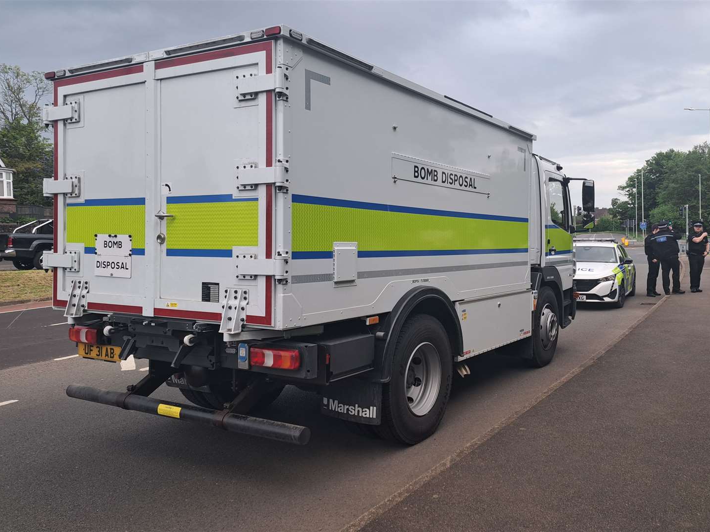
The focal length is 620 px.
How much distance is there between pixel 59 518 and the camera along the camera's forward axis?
148 inches

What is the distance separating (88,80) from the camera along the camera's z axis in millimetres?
4805

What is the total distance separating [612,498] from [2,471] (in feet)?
13.7

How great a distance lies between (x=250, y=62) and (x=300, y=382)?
7.02ft

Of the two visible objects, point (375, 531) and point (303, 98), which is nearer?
point (375, 531)

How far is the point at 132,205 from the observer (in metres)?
4.56

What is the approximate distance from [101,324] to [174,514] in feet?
5.61

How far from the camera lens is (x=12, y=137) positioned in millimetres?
50019

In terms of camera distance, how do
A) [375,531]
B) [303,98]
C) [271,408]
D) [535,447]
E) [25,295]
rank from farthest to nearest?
[25,295]
[271,408]
[535,447]
[303,98]
[375,531]

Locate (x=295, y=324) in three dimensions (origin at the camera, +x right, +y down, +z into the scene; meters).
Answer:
(-0.38, 0.37, 3.96)

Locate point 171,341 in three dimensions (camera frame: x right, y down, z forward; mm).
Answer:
(-1267, 523, 4329)

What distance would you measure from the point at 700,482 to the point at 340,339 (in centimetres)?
258

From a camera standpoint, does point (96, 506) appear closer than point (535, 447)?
Yes

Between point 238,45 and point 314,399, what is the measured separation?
363cm

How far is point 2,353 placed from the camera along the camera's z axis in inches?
353

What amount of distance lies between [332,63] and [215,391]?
9.67 ft

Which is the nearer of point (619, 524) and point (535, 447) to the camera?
point (619, 524)

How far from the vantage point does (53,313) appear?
43.7ft

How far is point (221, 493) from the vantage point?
162 inches

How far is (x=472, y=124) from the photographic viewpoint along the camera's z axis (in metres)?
6.16

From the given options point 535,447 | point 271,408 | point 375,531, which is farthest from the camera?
point 271,408

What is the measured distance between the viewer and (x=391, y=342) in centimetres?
461

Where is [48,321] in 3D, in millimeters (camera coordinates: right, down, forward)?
(-5951, 1076, 12207)
